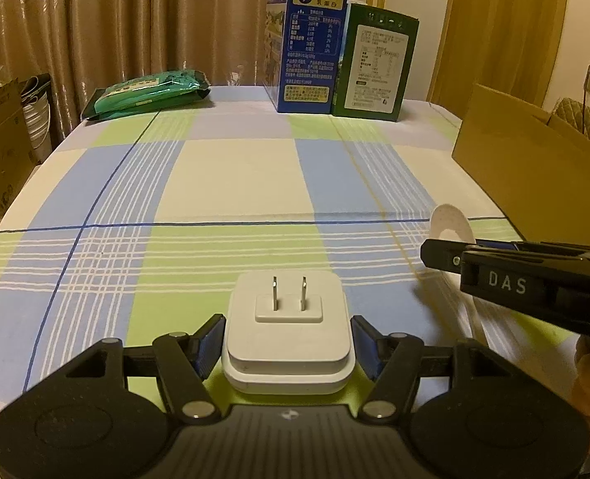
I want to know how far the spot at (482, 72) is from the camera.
~62.4 cm

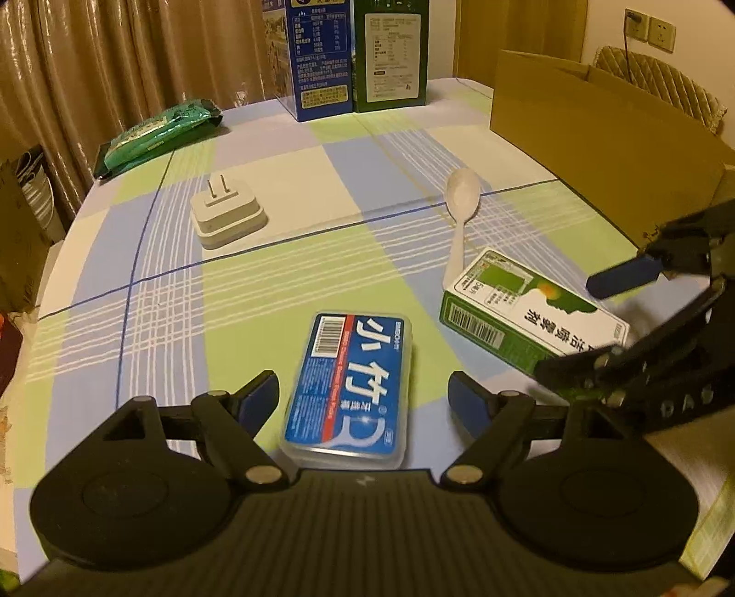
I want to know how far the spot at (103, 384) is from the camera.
~18.2 cm

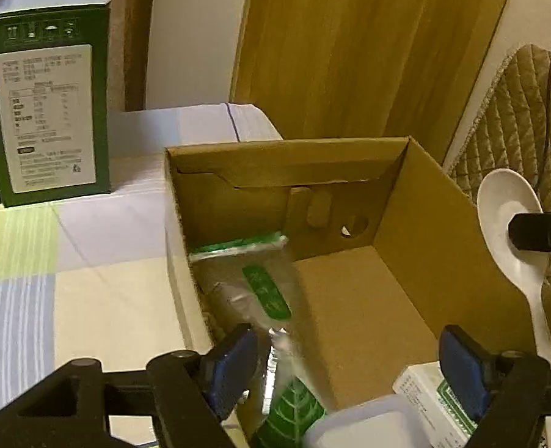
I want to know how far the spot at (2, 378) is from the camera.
~28.5 cm

